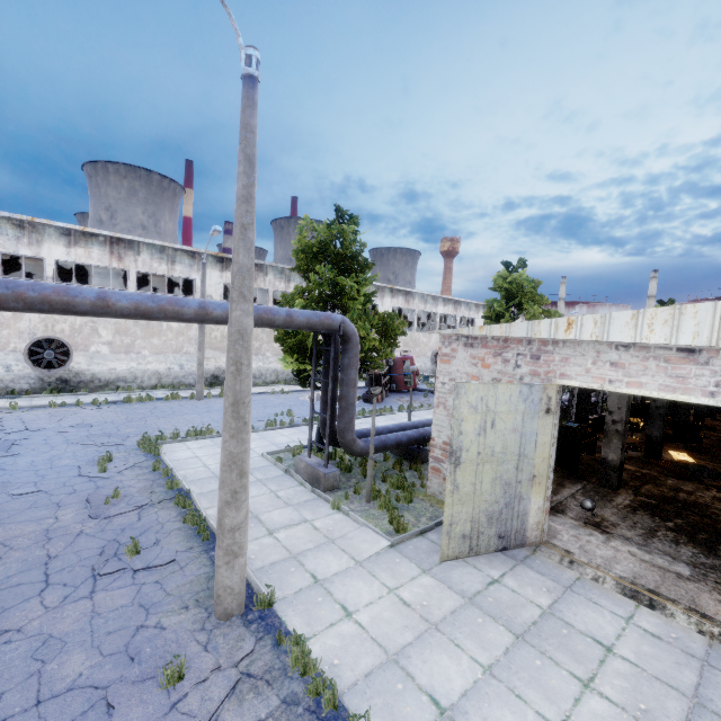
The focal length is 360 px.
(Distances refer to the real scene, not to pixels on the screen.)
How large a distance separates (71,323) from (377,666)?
25255 millimetres

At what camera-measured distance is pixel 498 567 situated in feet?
25.6

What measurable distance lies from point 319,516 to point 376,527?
1.54 meters

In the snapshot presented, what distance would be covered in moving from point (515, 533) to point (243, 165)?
30.1ft

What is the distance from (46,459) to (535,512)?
15.0m

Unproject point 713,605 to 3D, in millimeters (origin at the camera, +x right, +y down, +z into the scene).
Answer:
(6747, 4681, 6887)

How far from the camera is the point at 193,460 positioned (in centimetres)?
1274

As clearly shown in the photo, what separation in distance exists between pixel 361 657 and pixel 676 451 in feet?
64.8

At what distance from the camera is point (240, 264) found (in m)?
5.55

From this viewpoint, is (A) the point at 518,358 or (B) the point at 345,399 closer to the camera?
(A) the point at 518,358

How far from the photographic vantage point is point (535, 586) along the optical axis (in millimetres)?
7254

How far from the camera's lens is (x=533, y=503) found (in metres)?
8.37

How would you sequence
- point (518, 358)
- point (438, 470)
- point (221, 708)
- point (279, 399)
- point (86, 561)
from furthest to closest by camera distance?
point (279, 399) → point (438, 470) → point (518, 358) → point (86, 561) → point (221, 708)

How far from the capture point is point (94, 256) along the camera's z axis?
73.0ft

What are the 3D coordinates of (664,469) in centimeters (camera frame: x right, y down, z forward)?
(1230, 441, 1461)

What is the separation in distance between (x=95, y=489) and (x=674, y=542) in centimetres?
1542

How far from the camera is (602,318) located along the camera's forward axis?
7.45 meters

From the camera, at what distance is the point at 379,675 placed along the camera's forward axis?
514cm

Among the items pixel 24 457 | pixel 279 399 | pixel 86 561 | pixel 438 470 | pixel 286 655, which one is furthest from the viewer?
pixel 279 399

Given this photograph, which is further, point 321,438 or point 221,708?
point 321,438

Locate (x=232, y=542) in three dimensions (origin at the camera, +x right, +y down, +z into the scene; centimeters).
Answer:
(-207, 295, 584)

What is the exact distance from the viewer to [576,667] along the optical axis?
18.0ft

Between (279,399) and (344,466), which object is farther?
(279,399)
